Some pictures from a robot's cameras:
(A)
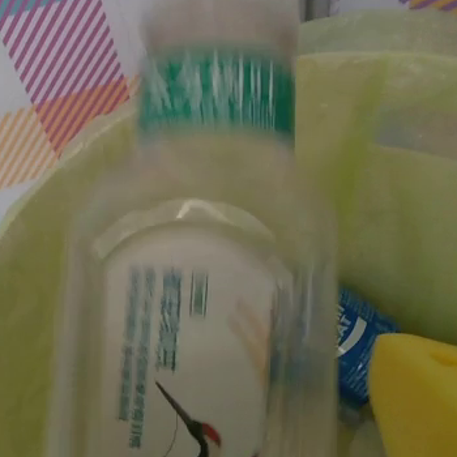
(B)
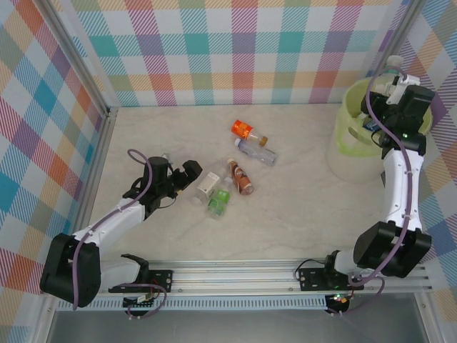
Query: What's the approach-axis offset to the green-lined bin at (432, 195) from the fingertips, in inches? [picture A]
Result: 6.2 in
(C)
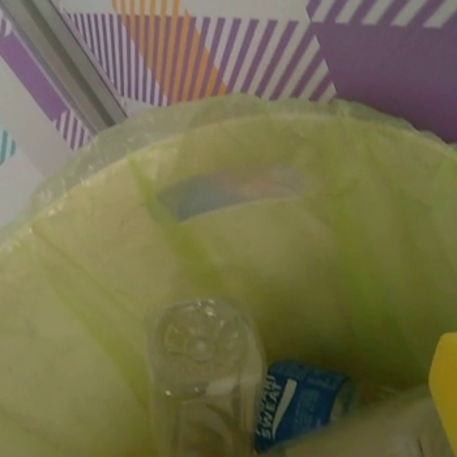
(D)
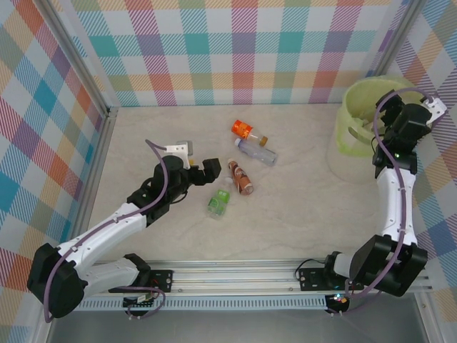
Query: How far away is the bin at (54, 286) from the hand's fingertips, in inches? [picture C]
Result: 8.3 in
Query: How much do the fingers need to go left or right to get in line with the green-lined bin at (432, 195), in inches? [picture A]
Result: 5.2 in to the right
